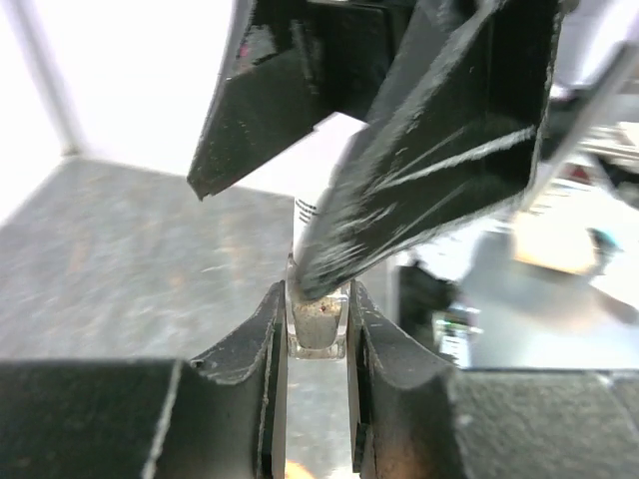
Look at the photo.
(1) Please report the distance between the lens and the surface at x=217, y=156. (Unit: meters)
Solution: 0.160 meters.
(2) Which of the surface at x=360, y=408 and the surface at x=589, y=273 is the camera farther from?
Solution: The surface at x=589, y=273.
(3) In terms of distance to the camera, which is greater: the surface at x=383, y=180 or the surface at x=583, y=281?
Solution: The surface at x=583, y=281.
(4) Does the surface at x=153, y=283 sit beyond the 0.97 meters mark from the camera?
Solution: No.
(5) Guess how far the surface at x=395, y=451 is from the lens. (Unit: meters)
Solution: 0.062 meters.
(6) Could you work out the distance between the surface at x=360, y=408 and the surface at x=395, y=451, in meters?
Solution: 0.043 meters.
